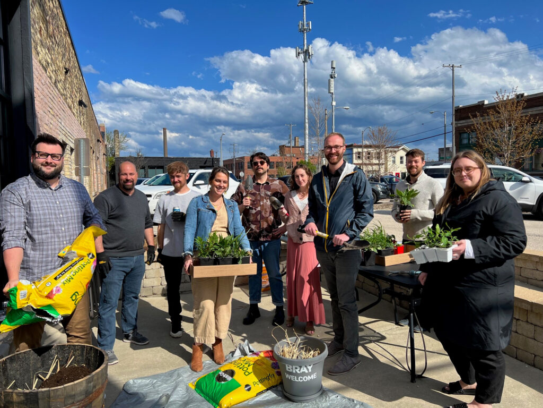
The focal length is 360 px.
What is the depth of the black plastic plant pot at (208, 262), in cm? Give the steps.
Opposite edges: (198, 261), (216, 261)
Real span ~ 15.6 cm
Span in the image = 216 - 198 = 18 px
Distance = focal length * real span / span in the image = 360 * 15.6 / 18 = 312.0 cm
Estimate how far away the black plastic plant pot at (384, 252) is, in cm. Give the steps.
Opposite edges: (376, 253), (393, 250)
Real span ~ 17.7 cm
Span in the image = sqrt((393 - 376)**2 + (253 - 250)**2) = 17 px
Distance = focal length * real span / span in the image = 360 * 17.7 / 17 = 374.8 cm
